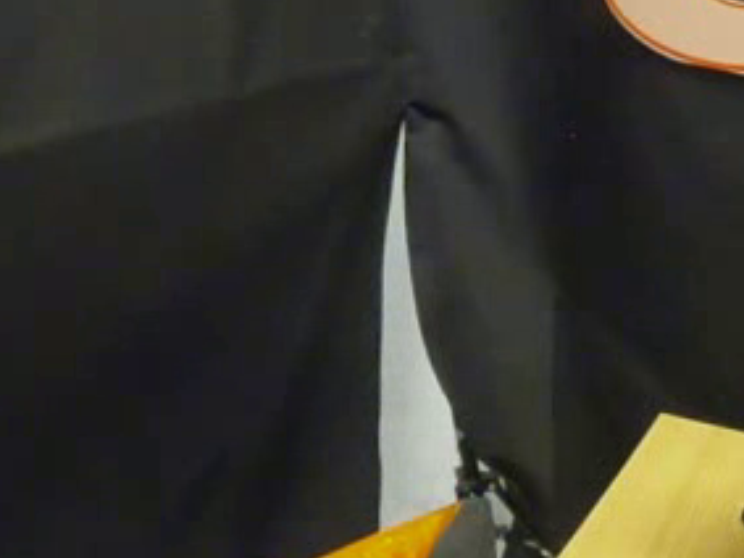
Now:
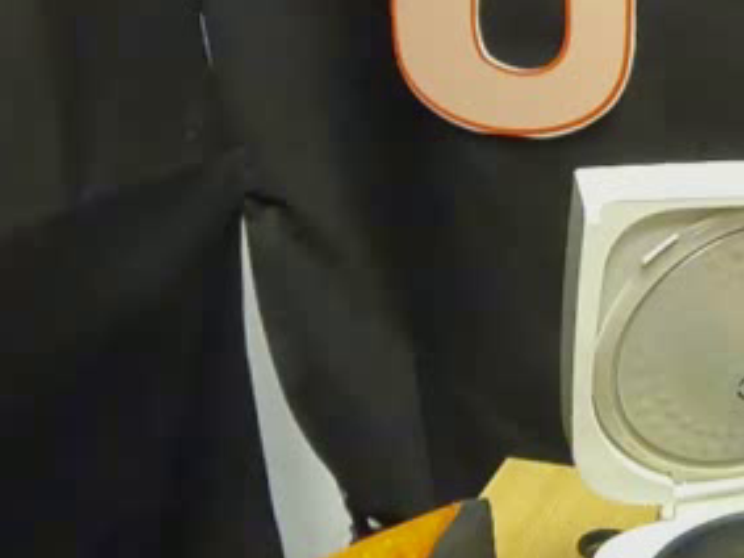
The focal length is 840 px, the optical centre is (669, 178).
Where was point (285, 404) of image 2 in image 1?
[416, 334]
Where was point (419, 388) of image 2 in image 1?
[556, 330]
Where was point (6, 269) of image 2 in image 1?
[149, 160]
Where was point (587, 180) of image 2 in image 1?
out of view
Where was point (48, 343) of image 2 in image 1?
[182, 246]
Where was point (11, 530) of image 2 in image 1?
[106, 449]
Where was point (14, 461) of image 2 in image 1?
[122, 374]
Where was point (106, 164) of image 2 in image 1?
[273, 58]
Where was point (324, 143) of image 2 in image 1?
[506, 63]
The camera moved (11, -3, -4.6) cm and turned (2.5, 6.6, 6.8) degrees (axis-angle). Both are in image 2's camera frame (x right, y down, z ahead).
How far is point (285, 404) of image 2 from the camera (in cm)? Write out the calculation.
Match in image 1: (416, 334)
Lens distortion: too large to triangulate
Depth by eye ≈ 100.6 cm
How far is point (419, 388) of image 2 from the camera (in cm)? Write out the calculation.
Match in image 1: (556, 330)
Lens distortion: too large to triangulate
Depth by eye ≈ 107.0 cm
